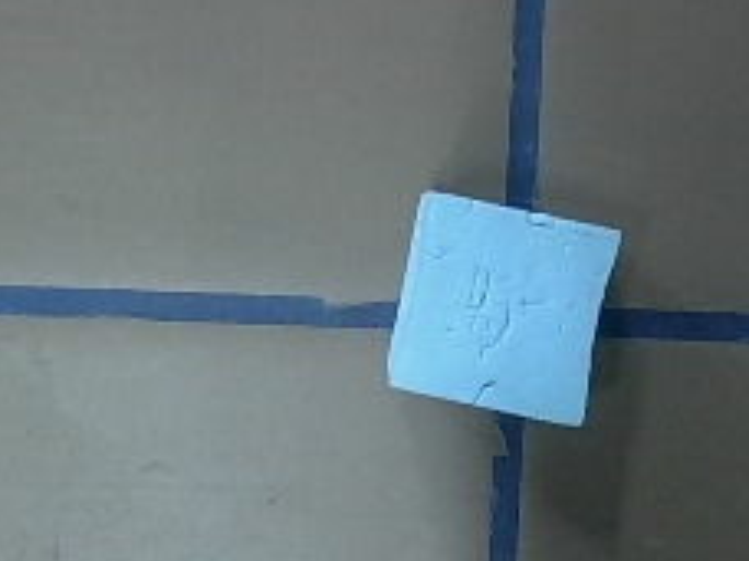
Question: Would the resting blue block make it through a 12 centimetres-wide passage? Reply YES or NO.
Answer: YES

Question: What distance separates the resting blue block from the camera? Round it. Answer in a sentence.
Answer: Its depth is about 45 centimetres.

